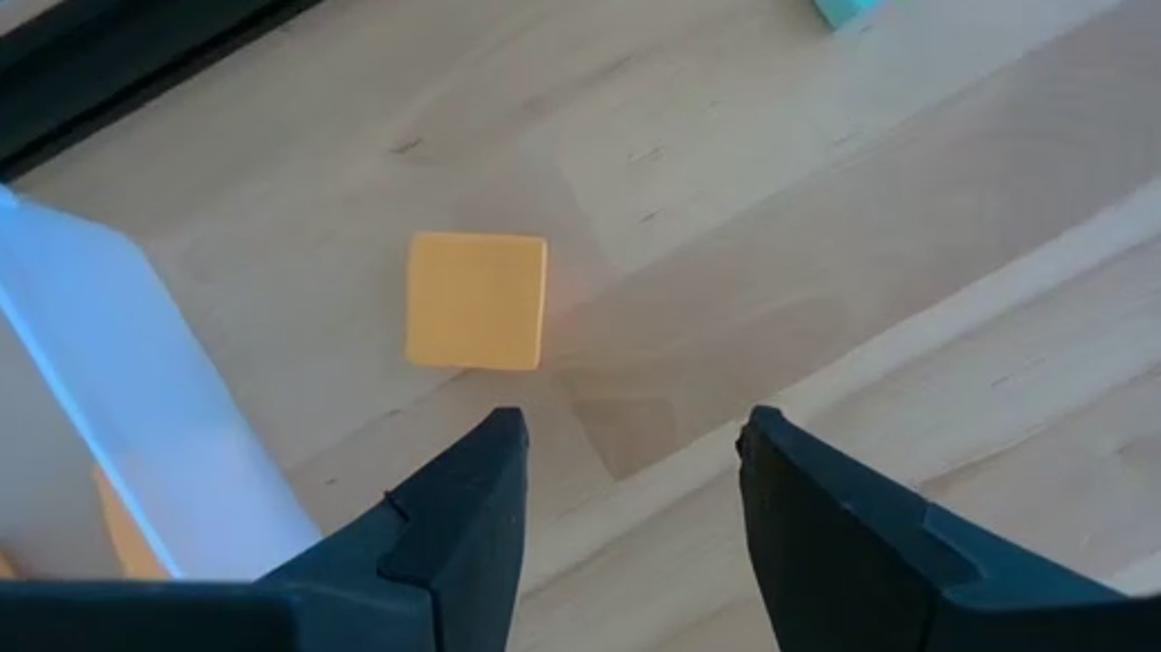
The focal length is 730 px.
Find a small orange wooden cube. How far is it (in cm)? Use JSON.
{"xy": [474, 301], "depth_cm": 16.1}
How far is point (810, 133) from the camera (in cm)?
19.0
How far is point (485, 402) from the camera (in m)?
0.190
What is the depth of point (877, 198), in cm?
19.2
